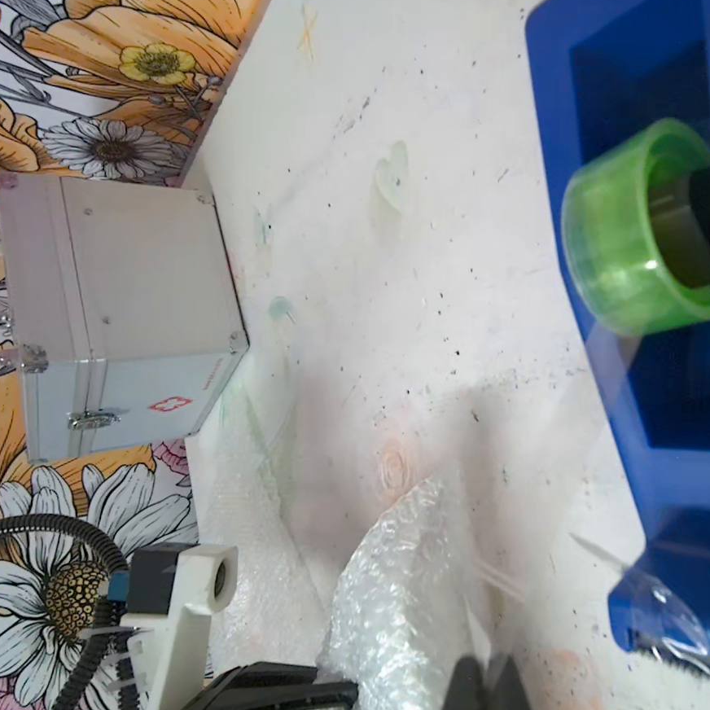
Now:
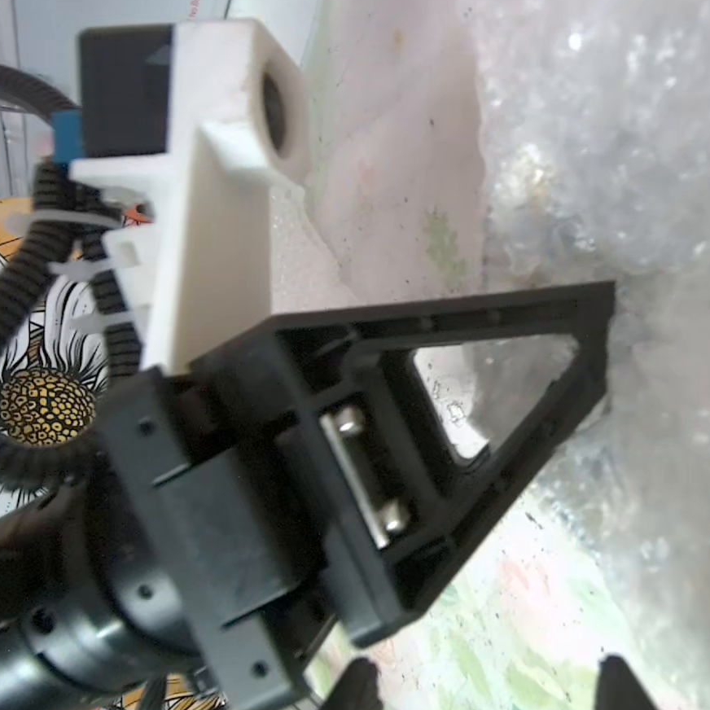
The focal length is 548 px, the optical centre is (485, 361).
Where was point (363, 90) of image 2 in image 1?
[315, 471]
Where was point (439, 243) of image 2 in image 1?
hidden
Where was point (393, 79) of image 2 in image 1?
[330, 478]
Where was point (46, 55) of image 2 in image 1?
[119, 401]
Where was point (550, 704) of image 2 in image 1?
out of view
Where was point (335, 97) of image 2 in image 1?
[300, 462]
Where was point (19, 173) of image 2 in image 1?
[86, 445]
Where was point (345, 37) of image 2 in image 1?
[306, 437]
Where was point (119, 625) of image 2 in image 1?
out of view
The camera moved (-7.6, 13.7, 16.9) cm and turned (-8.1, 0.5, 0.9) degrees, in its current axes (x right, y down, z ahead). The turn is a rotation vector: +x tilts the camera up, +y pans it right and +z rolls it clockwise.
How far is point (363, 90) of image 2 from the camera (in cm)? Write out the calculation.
In image 1: (315, 471)
Lens distortion: small, but non-square pixels can throw off triangulation
Depth by eye: about 25.4 cm
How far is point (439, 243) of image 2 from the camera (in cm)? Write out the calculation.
In image 1: hidden, so can't triangulate
Depth by eye: about 23.6 cm
